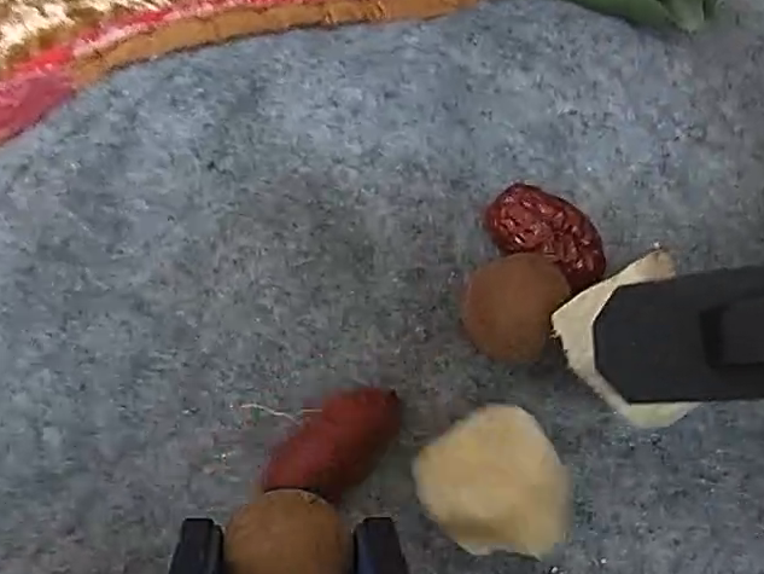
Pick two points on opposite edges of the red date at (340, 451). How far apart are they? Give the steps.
Real size ≈ 1.6 cm
Endpoints: (302, 418), (367, 474)
Size in the image = √((367 − 302)² + (474 − 418)²) = 86 px
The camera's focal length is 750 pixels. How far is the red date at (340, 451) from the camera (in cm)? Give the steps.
Depth = focal length × real size / size in the image = 750 × 1.6 / 86 = 14.0 cm
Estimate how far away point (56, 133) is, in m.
0.167
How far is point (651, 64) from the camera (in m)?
0.174
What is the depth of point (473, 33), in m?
0.182
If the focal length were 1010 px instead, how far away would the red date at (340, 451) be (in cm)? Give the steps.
Depth = focal length × real size / size in the image = 1010 × 1.6 / 86 = 18.8 cm
